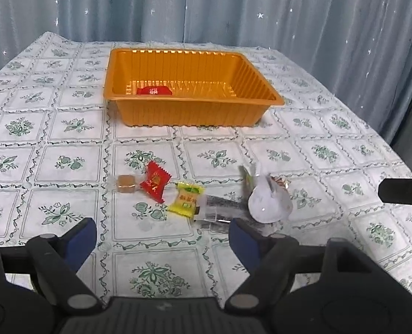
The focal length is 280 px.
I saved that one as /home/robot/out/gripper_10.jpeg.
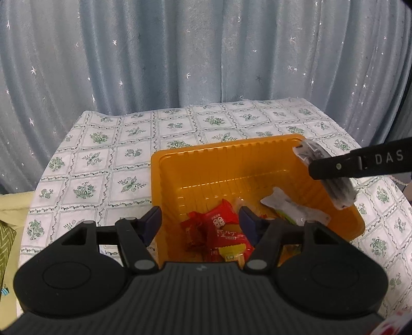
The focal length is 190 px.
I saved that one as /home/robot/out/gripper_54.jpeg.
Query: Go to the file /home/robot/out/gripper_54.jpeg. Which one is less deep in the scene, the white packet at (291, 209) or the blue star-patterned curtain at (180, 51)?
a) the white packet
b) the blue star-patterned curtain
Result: a) the white packet
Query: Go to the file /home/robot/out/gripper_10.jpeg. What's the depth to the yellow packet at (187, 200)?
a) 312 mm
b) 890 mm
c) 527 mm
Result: a) 312 mm
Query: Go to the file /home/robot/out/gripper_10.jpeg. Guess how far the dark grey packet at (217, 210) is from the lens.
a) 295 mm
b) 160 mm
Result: a) 295 mm
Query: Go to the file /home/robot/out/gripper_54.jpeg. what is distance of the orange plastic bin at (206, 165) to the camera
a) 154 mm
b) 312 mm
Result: b) 312 mm
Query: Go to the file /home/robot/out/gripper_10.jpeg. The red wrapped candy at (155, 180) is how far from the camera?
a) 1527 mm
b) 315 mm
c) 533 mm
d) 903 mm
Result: b) 315 mm
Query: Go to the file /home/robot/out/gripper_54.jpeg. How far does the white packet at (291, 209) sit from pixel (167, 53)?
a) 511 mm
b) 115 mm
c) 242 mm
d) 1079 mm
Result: a) 511 mm
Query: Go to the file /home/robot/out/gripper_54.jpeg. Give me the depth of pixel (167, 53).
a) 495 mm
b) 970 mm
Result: a) 495 mm
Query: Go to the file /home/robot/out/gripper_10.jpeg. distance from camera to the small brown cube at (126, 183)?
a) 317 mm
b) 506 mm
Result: a) 317 mm
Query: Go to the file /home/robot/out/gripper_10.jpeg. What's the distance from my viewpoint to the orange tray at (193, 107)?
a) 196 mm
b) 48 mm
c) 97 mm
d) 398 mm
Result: d) 398 mm
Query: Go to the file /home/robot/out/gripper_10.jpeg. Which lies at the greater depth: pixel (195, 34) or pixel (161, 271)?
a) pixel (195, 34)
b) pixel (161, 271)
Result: a) pixel (195, 34)
